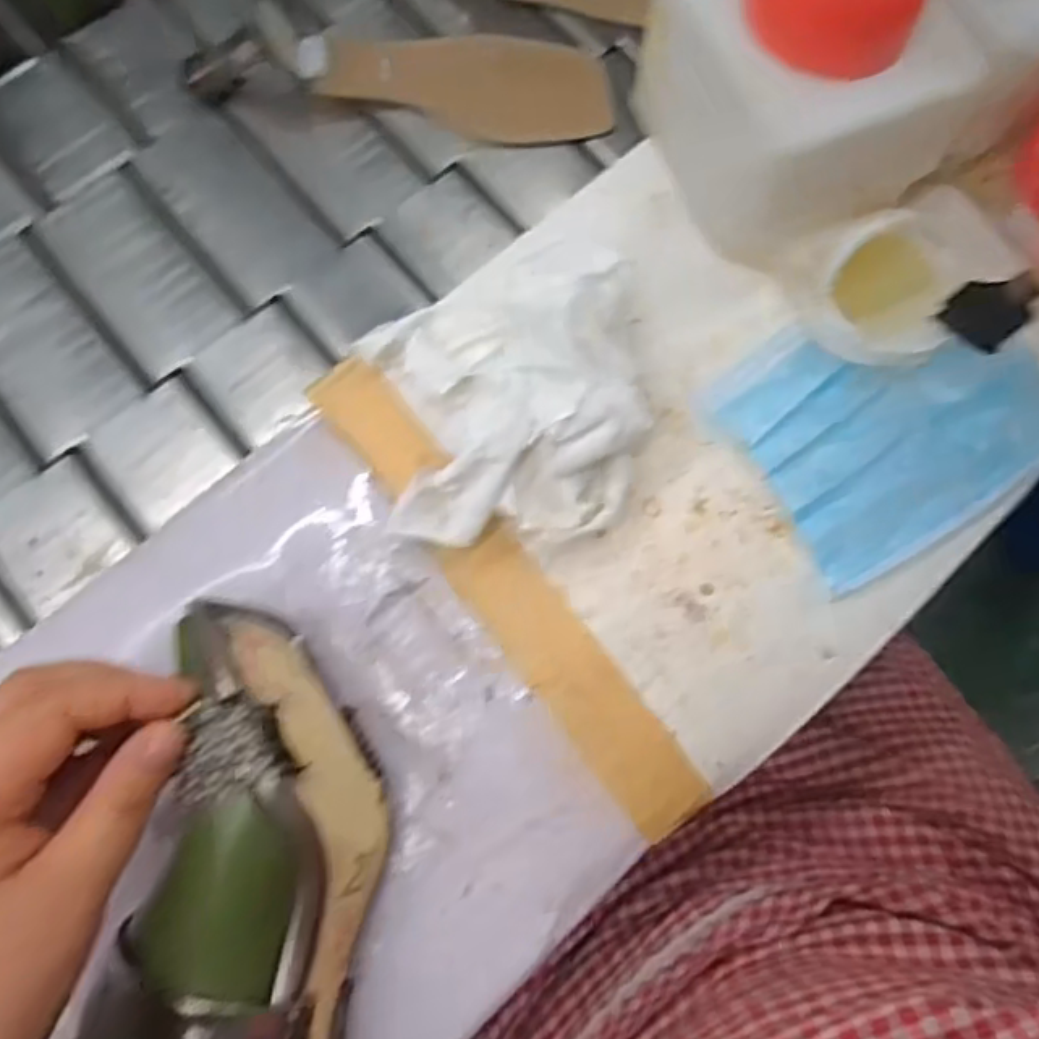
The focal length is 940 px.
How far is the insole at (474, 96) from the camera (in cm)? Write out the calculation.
Endpoints: (310, 90), (611, 90)
Actual span ≈ 18.2 cm
Span in pixels = 611 - 310 = 301 px
Depth = focal length × actual span / span in pixels = 940 × 18.2 / 301 = 56.8 cm
